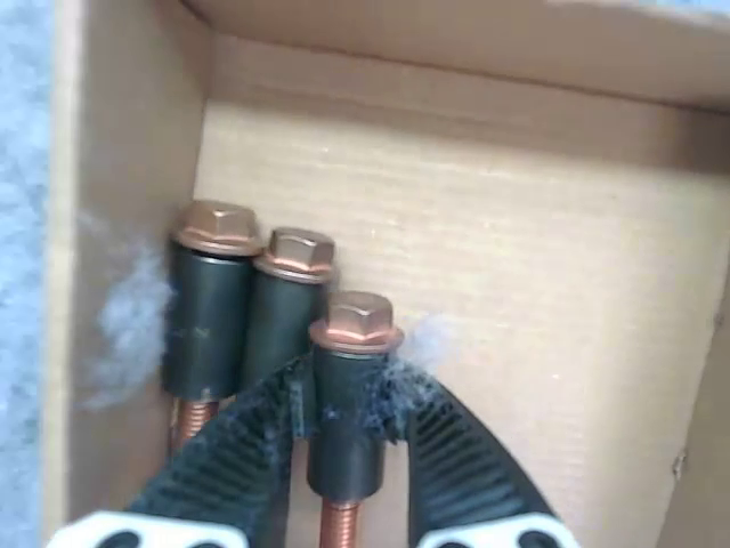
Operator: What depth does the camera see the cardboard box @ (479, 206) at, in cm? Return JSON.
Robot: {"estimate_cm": 13.7}
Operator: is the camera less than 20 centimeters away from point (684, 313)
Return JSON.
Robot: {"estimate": true}
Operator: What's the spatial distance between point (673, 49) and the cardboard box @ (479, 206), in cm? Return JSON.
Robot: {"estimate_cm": 5.5}
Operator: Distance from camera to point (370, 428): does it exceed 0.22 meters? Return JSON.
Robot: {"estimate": false}
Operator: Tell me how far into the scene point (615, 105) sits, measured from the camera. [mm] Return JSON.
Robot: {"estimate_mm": 134}
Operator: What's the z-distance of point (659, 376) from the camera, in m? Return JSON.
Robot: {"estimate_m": 0.146}
